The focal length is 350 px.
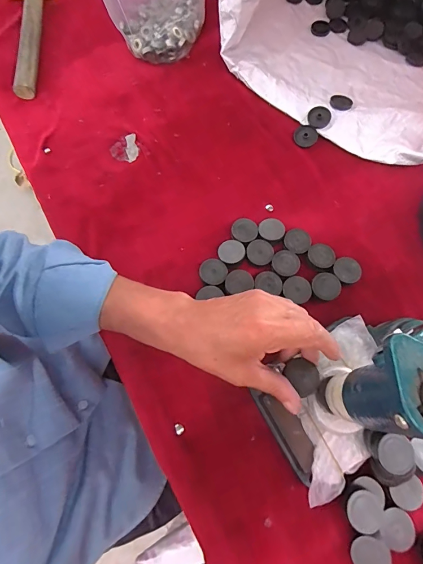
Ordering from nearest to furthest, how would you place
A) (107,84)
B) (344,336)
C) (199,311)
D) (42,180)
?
(199,311) → (344,336) → (42,180) → (107,84)

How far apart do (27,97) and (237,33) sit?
33.8cm

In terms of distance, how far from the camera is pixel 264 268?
1.368 feet

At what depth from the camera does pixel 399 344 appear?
0.194 m

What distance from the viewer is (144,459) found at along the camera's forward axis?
513 millimetres

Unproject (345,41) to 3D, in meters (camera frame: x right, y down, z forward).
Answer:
(0.232, -0.415, 0.545)

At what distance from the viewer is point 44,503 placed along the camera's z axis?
368 millimetres

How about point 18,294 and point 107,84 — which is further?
point 107,84

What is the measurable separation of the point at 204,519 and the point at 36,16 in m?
0.718

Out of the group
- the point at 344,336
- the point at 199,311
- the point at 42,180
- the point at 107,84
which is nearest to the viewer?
the point at 199,311

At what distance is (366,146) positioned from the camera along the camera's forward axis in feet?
1.533

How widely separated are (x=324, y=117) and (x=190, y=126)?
0.197m

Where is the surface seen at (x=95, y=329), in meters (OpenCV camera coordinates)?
(-0.114, 0.044, 0.353)

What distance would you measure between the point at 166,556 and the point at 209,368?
367mm

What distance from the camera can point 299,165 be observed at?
0.469m

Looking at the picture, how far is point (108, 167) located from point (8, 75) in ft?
0.736

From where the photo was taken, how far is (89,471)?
479 mm

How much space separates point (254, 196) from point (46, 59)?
1.421ft

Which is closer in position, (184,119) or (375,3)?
(184,119)

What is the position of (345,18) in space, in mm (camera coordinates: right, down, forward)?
(239, -470, 560)

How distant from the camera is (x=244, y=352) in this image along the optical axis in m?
0.284

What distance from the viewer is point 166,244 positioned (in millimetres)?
438

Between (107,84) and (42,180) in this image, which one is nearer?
(42,180)
